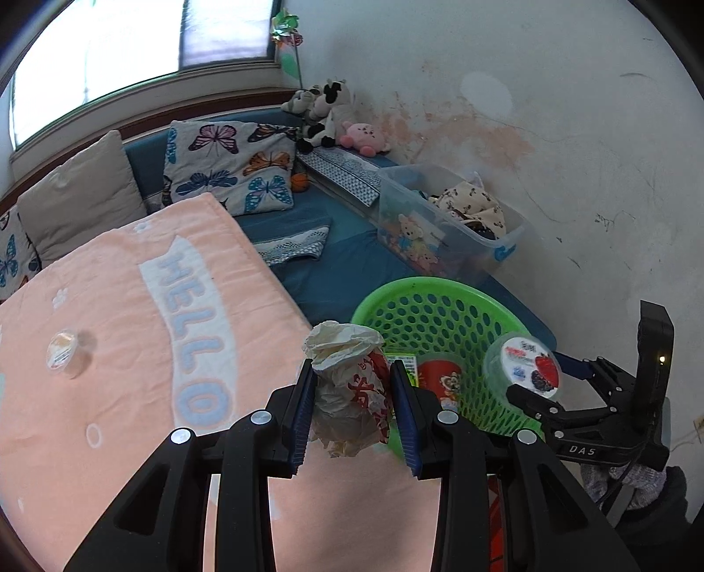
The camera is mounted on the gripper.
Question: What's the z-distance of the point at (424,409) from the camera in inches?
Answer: 3.3

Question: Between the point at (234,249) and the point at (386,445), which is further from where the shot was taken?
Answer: point at (234,249)

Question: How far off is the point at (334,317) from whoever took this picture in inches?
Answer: 26.7

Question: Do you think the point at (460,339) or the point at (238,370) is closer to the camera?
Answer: point at (238,370)

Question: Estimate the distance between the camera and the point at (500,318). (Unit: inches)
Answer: 13.9

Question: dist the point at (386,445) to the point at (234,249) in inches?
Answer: 12.5

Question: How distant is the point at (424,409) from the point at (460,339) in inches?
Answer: 14.3

